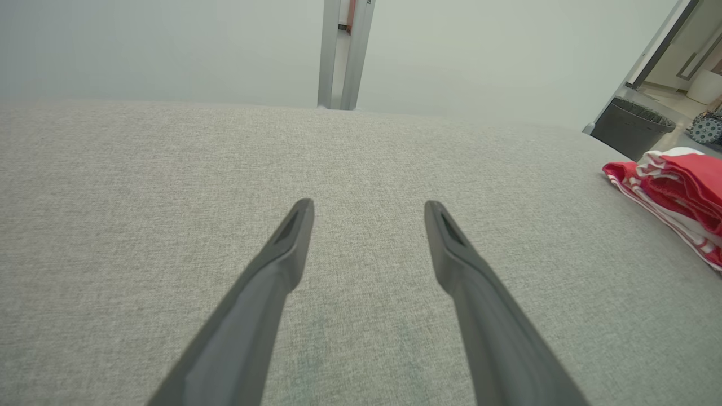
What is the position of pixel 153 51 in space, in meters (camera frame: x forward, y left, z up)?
(0.502, 0.394, 0.272)

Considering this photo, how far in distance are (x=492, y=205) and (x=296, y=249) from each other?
22.2 cm

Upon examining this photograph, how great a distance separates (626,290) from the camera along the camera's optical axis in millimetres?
211

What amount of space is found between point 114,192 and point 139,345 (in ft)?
0.391

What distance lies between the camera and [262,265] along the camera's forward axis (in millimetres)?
74

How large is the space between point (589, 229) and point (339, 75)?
22.19 inches

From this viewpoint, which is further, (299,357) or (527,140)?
(527,140)

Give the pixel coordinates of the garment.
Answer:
(682,180)

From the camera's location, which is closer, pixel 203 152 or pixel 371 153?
pixel 203 152

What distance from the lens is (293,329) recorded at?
0.143 meters

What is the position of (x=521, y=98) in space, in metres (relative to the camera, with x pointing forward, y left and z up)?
(0.817, -0.486, 0.287)

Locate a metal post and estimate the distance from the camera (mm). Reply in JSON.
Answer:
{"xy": [356, 53], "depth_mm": 607}

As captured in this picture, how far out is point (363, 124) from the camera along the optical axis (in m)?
0.347

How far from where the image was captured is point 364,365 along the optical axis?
0.137 metres

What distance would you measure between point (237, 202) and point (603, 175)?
1.484ft

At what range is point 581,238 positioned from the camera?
245 mm

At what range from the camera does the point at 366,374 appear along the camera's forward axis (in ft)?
0.443

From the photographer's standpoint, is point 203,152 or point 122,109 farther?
point 122,109

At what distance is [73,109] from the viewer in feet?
0.888
